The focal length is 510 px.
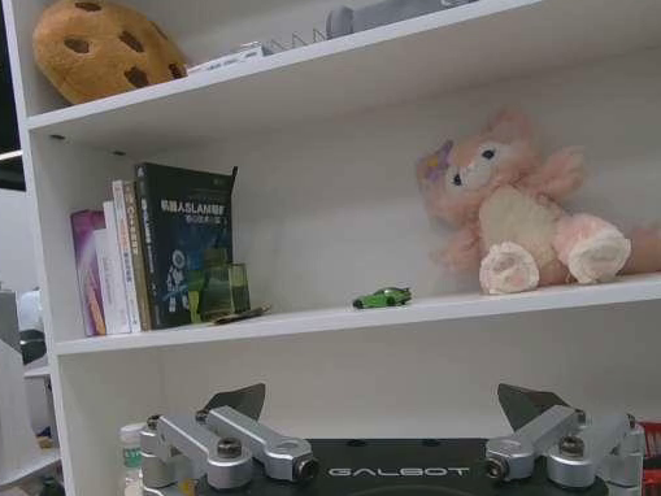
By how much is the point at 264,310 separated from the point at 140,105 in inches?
14.10

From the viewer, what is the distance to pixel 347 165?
2.922 ft

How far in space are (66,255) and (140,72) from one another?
316mm

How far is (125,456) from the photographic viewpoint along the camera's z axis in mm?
772

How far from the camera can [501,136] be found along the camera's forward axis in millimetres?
745

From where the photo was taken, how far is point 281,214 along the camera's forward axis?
93.1cm

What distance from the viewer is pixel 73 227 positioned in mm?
853

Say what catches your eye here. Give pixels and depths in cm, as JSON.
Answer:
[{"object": "tiny green car", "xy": [382, 299], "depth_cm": 67.2}, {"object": "pink plush", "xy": [516, 212], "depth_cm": 69.2}]

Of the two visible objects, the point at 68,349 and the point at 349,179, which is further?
the point at 349,179

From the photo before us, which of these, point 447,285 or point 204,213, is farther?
point 204,213

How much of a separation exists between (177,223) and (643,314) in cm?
74.2

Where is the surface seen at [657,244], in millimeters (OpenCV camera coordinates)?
(446, -5, 670)

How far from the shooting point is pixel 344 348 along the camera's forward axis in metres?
0.890

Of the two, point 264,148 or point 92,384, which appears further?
point 264,148

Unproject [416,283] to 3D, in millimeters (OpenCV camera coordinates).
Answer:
(144, 60, 847)

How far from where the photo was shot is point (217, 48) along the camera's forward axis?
3.210 ft

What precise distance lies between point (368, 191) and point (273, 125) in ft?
0.670

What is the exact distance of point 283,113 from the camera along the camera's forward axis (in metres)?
0.852
